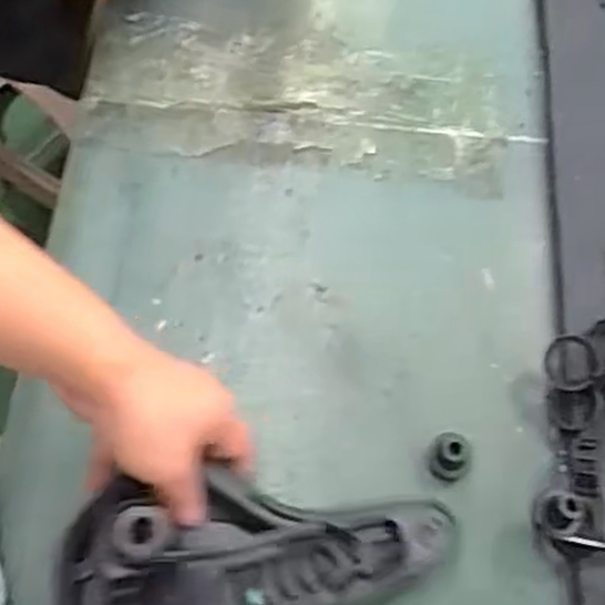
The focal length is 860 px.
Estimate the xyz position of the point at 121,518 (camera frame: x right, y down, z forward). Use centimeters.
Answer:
(-10.1, 12.1, 52.1)

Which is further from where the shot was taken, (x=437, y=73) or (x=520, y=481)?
(x=437, y=73)

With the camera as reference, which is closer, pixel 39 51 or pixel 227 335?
pixel 227 335

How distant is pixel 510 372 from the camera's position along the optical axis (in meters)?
0.677

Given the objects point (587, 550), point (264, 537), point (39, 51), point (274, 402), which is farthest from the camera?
point (39, 51)

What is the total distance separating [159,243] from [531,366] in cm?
31.5

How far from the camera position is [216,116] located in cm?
77.3

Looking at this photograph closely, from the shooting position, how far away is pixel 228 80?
784 mm

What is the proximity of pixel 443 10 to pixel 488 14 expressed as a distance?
0.145 feet

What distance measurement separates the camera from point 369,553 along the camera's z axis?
1.934 feet

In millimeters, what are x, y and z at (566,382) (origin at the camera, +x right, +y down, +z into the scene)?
(200, 61, 643)

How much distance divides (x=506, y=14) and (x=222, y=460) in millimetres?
514

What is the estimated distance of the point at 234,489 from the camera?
0.578m

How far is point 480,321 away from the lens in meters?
0.696

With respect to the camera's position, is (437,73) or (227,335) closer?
(227,335)

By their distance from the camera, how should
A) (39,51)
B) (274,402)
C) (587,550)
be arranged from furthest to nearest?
(39,51) → (274,402) → (587,550)

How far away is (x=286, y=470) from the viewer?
0.665 metres

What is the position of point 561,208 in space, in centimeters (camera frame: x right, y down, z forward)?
(22.5, -8.1, 72.8)

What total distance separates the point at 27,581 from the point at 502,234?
44.4cm

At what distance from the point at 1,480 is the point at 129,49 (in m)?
0.392

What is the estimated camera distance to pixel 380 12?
827 mm

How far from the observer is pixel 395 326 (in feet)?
2.291

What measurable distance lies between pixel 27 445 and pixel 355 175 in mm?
333
